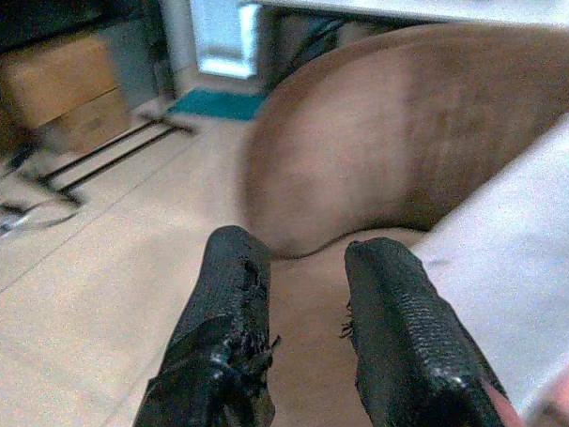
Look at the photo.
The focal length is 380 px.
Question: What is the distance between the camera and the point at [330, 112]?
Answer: 0.625 m.

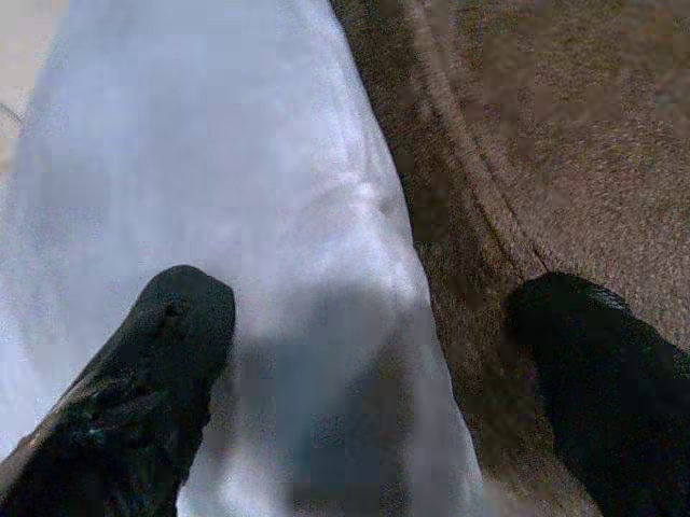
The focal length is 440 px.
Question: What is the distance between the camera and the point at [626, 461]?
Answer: 0.064 m.

